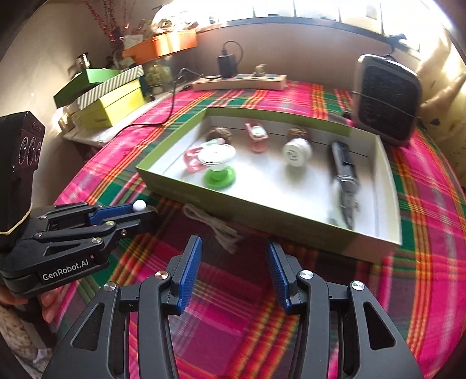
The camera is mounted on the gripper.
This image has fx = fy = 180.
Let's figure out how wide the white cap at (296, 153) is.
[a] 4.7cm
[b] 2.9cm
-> b
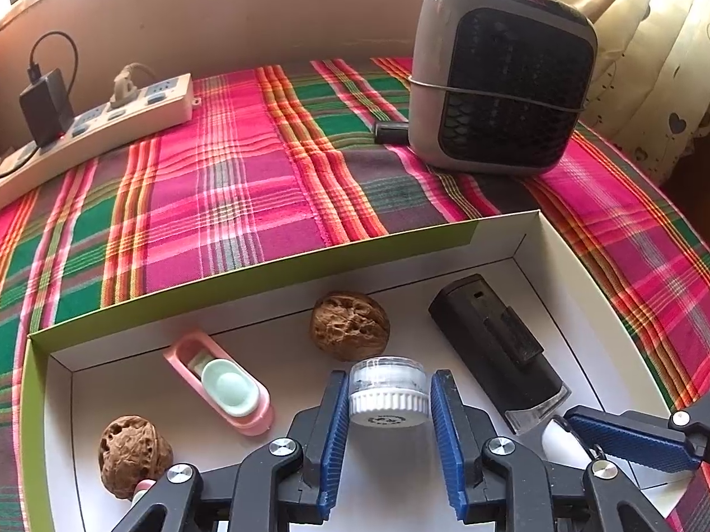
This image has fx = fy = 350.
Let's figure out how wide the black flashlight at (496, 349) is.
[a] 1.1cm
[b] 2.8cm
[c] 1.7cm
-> b
